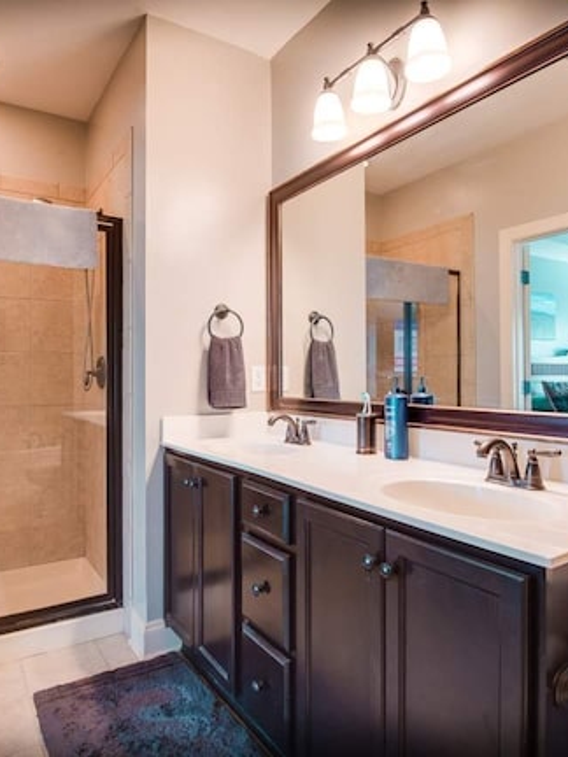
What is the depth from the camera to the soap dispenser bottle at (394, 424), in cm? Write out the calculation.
Edge pixels: (396, 379), (396, 460)
True size parallel to the image plane ≈ 26.4 cm
Apparent size = 460 - 379 = 81 px
Focal length ≈ 520 px
Distance = focal length × true size / apparent size = 520 × 26.4 / 81 = 169.5 cm
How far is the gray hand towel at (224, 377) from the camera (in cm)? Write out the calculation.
Edge pixels: (226, 336), (226, 409)
True size parallel to the image plane ≈ 32.1 cm
Apparent size = 409 - 336 = 73 px
Distance = focal length × true size / apparent size = 520 × 32.1 / 73 = 228.7 cm
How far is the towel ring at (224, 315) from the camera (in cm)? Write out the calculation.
Edge pixels: (207, 322), (244, 322)
True size parallel to the image plane ≈ 16.8 cm
Apparent size = 244 - 207 = 37 px
Distance = focal length × true size / apparent size = 520 × 16.8 / 37 = 236.1 cm
